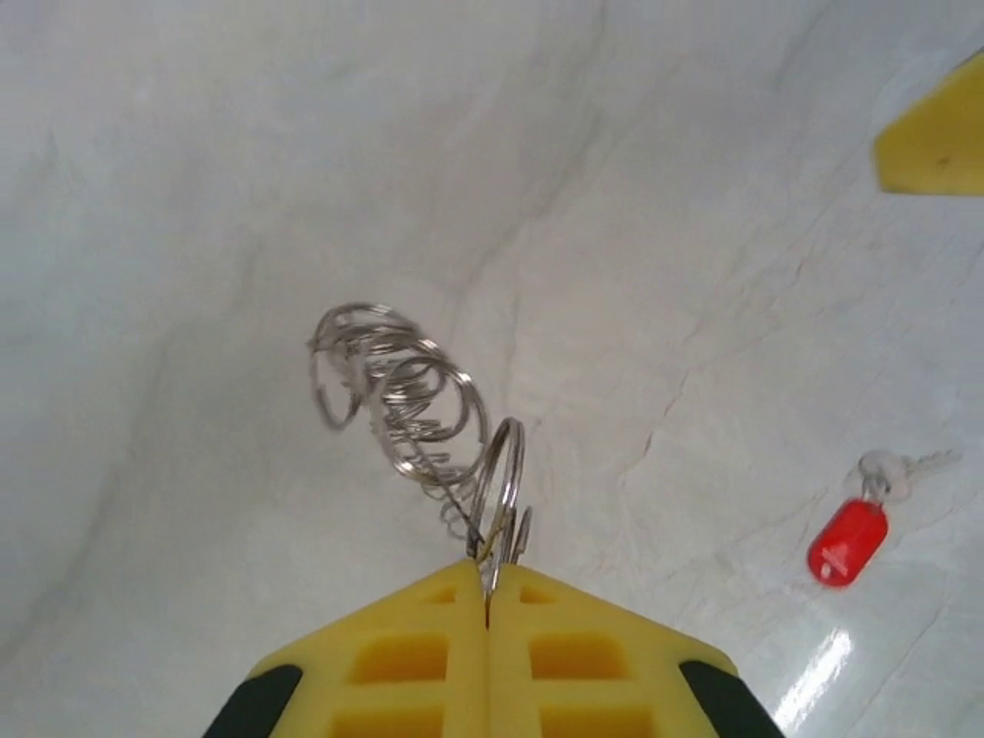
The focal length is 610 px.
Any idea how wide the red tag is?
2.3cm.

